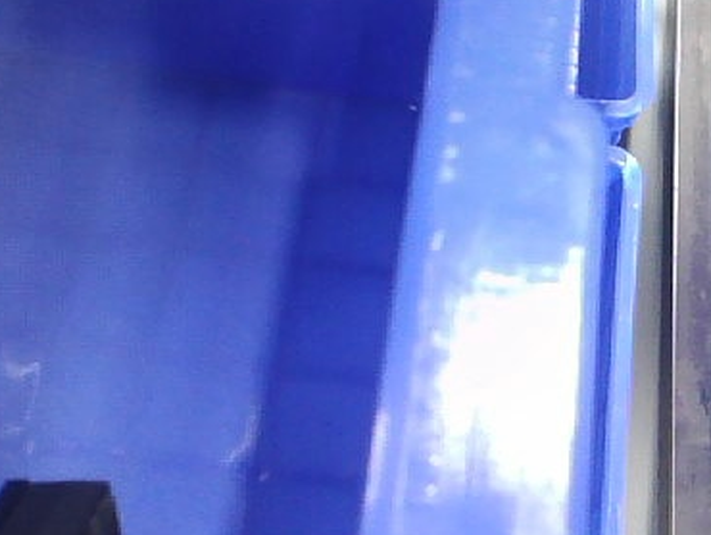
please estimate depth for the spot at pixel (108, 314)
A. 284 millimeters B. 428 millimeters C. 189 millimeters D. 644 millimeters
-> A. 284 millimeters
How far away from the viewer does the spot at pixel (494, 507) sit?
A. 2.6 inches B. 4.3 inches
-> B. 4.3 inches
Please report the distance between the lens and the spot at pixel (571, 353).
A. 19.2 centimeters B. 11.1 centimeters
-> B. 11.1 centimeters
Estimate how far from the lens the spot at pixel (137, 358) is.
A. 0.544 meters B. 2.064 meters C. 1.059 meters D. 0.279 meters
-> D. 0.279 meters
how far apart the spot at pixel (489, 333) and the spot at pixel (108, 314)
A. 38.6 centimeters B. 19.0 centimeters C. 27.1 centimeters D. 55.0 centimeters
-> B. 19.0 centimeters
